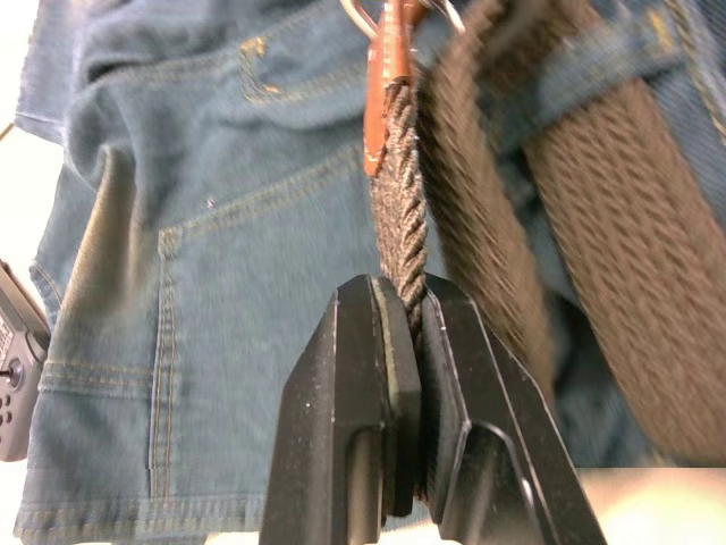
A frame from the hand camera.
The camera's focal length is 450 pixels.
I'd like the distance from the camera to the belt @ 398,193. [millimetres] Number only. 86
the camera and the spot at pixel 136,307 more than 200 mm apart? Yes.
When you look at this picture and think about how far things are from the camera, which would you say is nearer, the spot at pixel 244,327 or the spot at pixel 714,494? spot at pixel 714,494
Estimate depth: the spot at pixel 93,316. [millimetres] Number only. 245
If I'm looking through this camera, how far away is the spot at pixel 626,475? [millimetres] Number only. 126
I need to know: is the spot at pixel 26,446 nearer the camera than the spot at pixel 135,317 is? No.
